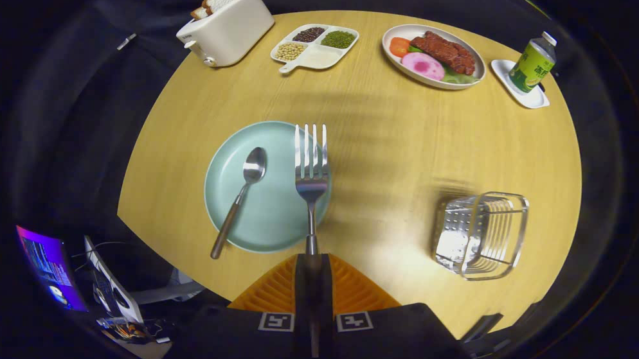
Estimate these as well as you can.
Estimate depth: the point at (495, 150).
approximately 24.1 centimeters
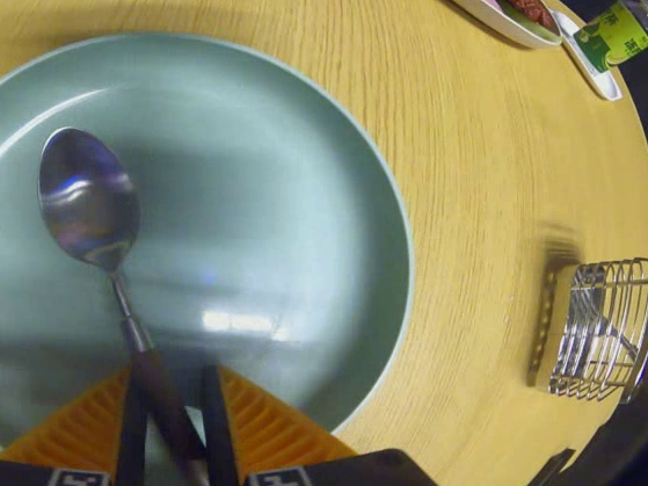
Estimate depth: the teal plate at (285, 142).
approximately 15.9 centimeters
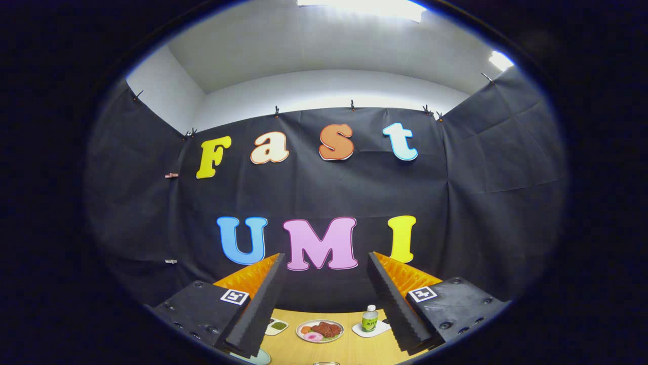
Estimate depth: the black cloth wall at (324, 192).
approximately 79.6 centimeters
